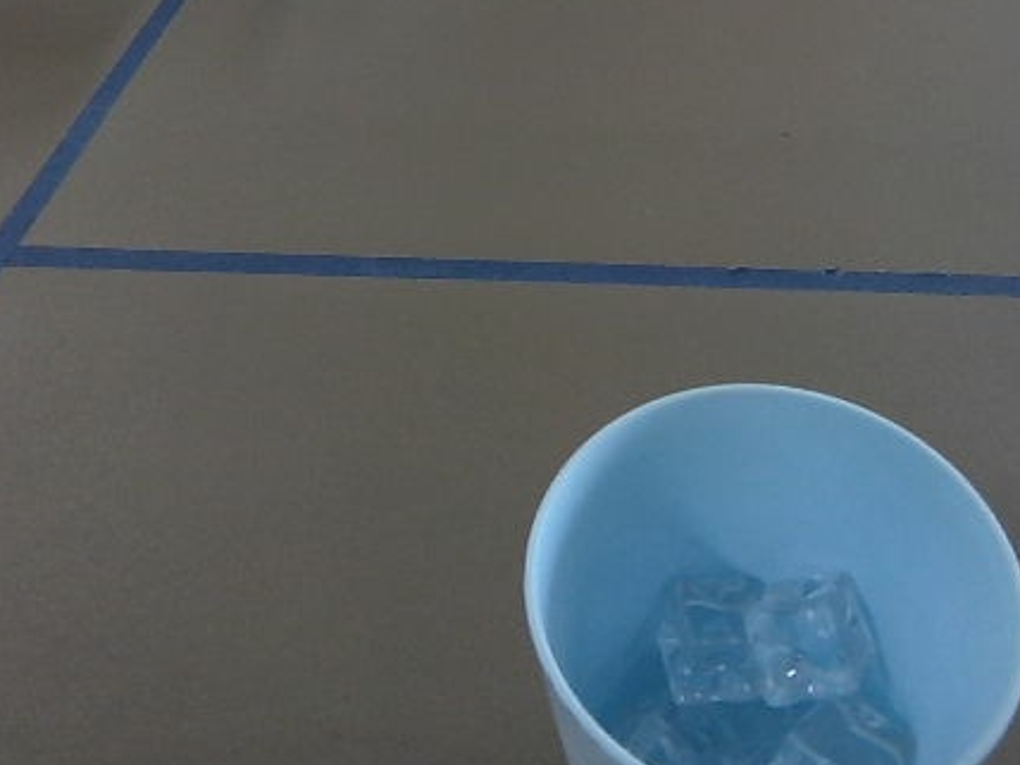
- What's the grasp width for the ice at (809, 627)? In inches, please. Format: JSON
- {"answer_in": 0.9}
- From this vantage point, how far off is the ice at (809, 627)? In inches, please. Format: JSON
- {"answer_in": 8.7}
- So how far away from us is the cup at (773, 482) in this picture? In inches, please. Format: JSON
- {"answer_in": 8.5}
